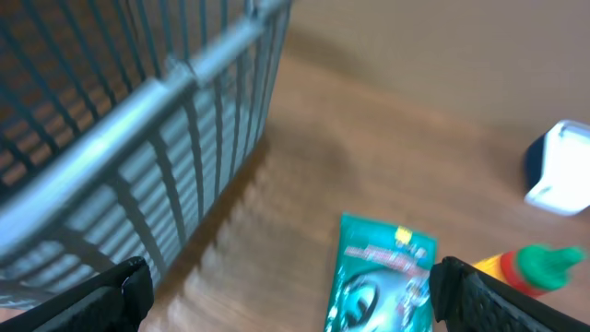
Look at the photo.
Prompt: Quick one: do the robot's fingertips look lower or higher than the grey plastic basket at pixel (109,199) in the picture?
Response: lower

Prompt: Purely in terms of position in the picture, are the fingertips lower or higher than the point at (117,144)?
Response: lower

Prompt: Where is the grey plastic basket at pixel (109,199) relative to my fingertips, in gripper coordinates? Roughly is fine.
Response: left: 11 centimetres; down: 2 centimetres; forward: 8 centimetres

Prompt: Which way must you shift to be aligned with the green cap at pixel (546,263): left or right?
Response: right

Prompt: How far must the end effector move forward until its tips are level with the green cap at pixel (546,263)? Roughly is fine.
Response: roughly 13 centimetres

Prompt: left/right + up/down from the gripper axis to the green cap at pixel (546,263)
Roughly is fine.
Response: right: 23 centimetres; down: 12 centimetres

